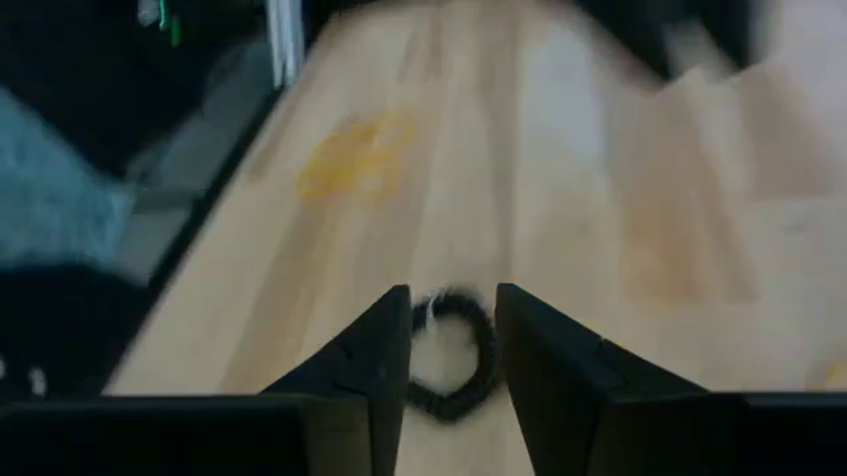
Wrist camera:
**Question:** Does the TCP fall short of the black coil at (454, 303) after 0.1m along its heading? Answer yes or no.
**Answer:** no

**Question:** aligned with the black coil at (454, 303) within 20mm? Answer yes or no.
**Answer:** no

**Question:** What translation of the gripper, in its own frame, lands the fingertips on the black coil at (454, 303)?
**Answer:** right 0.003m, then down 0.033m, then forward 0.062m

